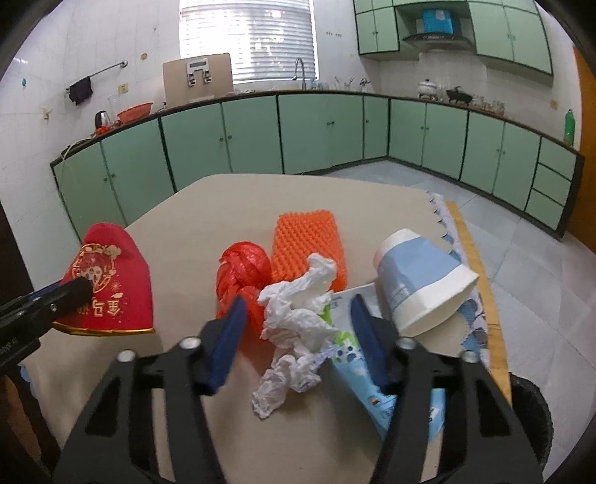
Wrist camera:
is the surface at (132, 309) more distant from the lens than the surface at (198, 166)
Answer: No.
How far from the surface at (198, 166) is the surface at (208, 333)? Round it.
Answer: Approximately 5 ft.
Checking: how far is the surface at (132, 309) from the surface at (276, 101)? Round it.
Answer: Approximately 6 ft.
Next: the surface at (438, 171) or the surface at (296, 111), which is closer to the camera?
Answer: The surface at (296, 111).
how much further is the surface at (276, 101) than the surface at (208, 333) from the cam
Round it.
Answer: Approximately 5 ft.
